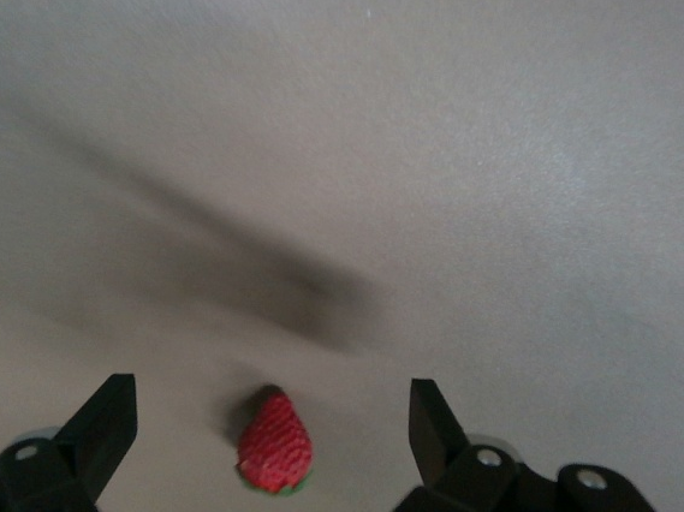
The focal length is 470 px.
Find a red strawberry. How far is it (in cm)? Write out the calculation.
Pixel: (273, 446)
Edges: (249, 426), (309, 467)
Apparent size = √((309 − 249)² + (467 − 426)²) = 73 px
Actual size ≈ 2.8 cm
Depth = focal length × actual size ÷ apparent size = 470 × 2.8 ÷ 73 = 18.0 cm
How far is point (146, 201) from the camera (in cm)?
17.3
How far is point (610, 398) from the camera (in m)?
0.19
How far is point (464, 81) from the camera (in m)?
0.16
